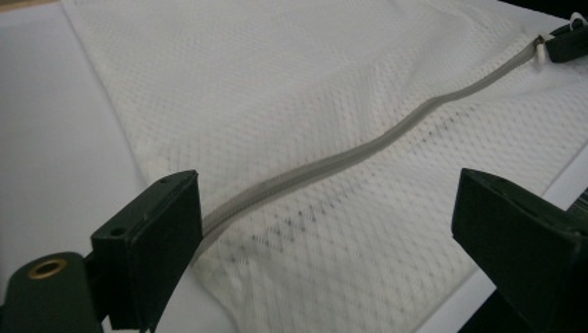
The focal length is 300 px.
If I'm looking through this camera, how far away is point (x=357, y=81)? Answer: 253 mm or so.
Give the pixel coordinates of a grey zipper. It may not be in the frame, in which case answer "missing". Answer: (x=361, y=149)
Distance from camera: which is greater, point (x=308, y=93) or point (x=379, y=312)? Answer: Point (x=308, y=93) is the farther one.
